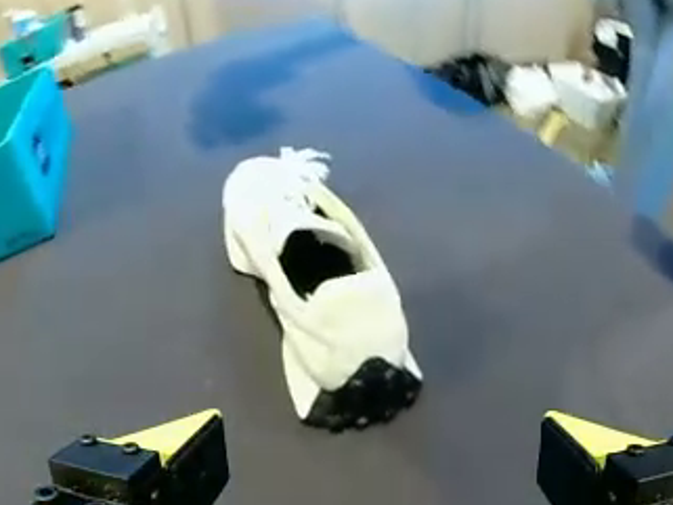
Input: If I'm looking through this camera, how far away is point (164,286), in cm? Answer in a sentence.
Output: The range from the camera to point (164,286) is 40.3 cm.
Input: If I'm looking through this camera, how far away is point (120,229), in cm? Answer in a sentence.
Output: The range from the camera to point (120,229) is 47.5 cm.
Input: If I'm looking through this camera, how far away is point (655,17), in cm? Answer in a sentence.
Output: The range from the camera to point (655,17) is 54.4 cm.
